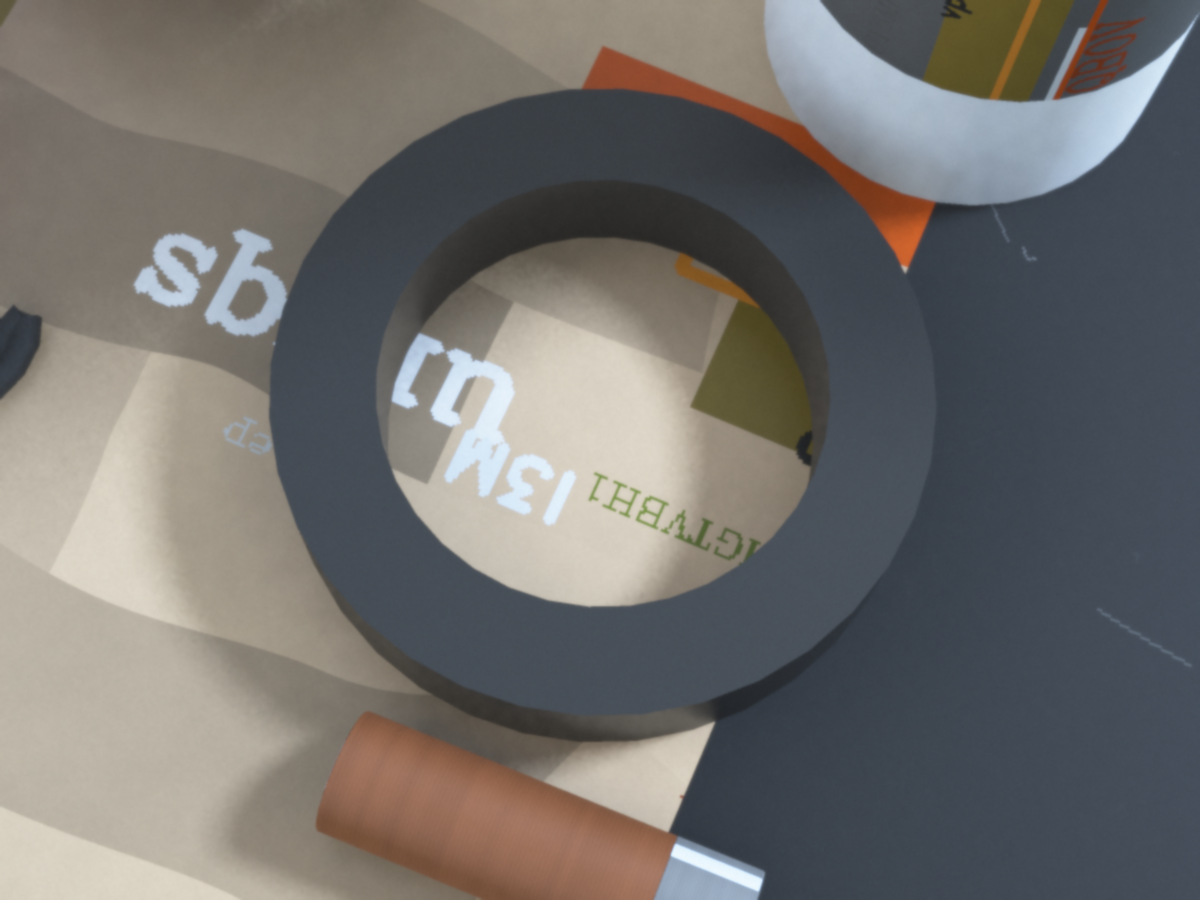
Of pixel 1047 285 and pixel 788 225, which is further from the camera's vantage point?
pixel 1047 285

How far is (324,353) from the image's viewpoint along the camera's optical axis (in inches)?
13.13

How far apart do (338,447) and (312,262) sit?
3.4 cm

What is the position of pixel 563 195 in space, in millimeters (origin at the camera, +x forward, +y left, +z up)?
(349, 6, 45)

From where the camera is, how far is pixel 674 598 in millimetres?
321

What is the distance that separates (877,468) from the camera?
0.329 metres

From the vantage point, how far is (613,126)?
348 mm

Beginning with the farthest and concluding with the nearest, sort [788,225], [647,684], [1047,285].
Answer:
[1047,285] > [788,225] > [647,684]

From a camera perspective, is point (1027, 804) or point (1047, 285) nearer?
point (1027, 804)

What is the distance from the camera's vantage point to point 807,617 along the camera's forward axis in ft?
1.053

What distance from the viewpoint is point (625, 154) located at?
346 millimetres

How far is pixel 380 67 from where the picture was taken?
378mm

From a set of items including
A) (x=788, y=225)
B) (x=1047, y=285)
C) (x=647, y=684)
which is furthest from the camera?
(x=1047, y=285)

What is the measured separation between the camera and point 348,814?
315 mm

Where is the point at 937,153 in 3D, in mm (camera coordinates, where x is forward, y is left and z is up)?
(354, -60, 53)

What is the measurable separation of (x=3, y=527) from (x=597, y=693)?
0.366ft

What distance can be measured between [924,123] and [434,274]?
8.9cm

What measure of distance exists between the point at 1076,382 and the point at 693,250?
73 mm

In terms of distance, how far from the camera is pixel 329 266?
33.9 centimetres

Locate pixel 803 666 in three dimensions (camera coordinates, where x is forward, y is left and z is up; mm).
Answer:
(335, -34, -36)

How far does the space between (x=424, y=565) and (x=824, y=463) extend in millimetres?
68

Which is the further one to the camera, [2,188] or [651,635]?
[2,188]
